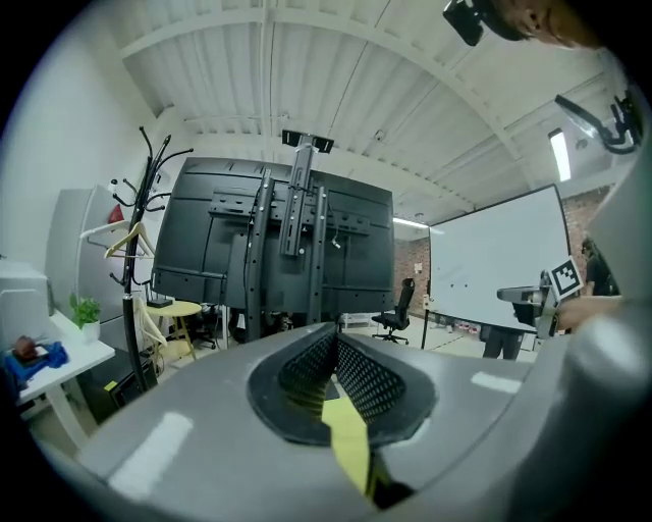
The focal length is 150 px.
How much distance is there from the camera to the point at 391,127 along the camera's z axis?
1446 mm

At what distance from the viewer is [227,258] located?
55.2 cm

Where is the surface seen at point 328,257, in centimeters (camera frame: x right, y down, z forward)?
(-0.2, -0.7, 66.9)

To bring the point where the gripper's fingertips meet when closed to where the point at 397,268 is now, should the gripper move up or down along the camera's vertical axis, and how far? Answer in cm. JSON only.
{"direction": "down", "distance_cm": 27.9}

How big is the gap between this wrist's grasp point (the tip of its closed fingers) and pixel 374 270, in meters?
0.65

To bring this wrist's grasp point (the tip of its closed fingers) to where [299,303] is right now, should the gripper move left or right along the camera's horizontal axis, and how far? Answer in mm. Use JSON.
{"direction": "left", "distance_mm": 124}

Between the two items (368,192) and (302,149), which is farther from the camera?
(368,192)

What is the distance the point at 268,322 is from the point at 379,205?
1624 mm

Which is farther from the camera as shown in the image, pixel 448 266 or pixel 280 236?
pixel 448 266

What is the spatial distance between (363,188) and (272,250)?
58.0 centimetres

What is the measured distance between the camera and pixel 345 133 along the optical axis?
1632 millimetres

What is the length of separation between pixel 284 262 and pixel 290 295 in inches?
5.06

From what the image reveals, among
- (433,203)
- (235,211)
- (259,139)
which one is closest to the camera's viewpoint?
(235,211)

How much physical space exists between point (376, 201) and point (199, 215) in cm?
86.6

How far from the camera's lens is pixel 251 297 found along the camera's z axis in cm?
44.9

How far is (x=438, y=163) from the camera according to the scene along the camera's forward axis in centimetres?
186.0

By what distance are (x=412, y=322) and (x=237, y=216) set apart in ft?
13.93

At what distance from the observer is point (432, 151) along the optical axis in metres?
1.66

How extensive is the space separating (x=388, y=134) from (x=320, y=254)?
201.1cm

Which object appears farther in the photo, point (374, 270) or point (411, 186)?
point (411, 186)

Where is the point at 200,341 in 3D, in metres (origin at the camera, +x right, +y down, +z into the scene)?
(-1.889, 1.206, 1.711)

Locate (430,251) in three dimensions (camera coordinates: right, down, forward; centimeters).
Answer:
(104.0, -7.9, 141.4)

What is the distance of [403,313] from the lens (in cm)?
214.6

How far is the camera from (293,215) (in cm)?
56.0

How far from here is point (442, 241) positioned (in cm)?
127.3

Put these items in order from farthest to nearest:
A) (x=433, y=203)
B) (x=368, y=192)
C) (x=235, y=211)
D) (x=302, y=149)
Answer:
(x=433, y=203) → (x=368, y=192) → (x=302, y=149) → (x=235, y=211)

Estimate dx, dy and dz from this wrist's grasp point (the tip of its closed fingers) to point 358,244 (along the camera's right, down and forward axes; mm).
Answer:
(130, -124, 608)
